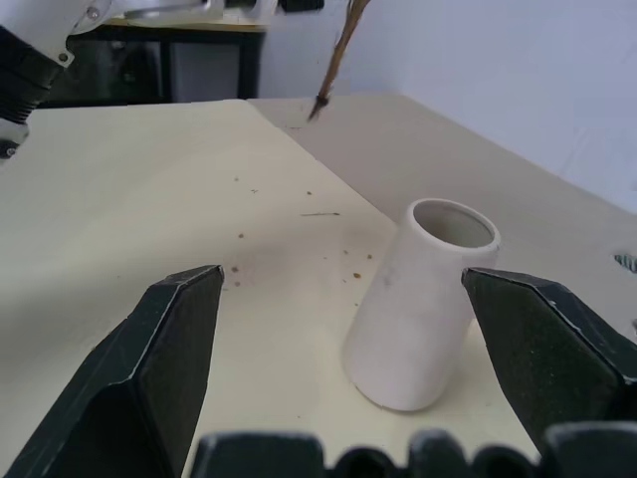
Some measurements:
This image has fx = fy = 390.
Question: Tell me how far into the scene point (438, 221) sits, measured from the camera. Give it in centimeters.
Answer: 24.9 cm

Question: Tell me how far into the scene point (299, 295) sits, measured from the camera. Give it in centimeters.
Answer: 36.1 cm

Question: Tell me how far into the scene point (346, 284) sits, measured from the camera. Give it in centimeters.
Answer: 38.4 cm

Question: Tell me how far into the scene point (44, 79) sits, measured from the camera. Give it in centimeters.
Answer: 21.6 cm

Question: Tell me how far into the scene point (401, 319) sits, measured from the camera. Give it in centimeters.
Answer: 24.4 cm

